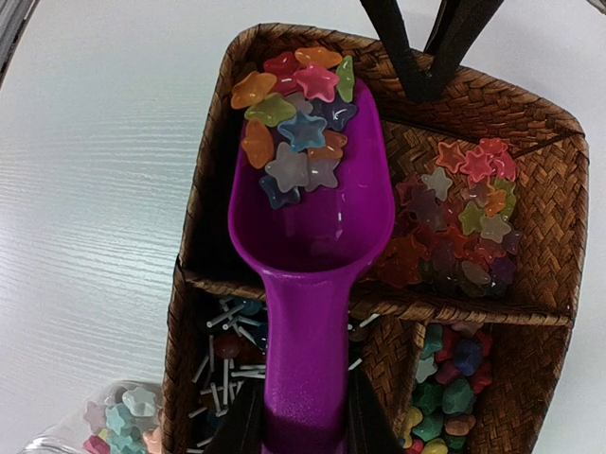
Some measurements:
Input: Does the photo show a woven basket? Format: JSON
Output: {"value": true}
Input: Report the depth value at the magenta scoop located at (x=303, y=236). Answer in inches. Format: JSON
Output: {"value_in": 5.3}
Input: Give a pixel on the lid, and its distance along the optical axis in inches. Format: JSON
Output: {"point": null, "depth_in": null}
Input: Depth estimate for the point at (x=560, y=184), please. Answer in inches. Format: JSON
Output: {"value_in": 5.6}
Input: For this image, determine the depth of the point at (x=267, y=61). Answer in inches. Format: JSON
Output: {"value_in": 5.3}
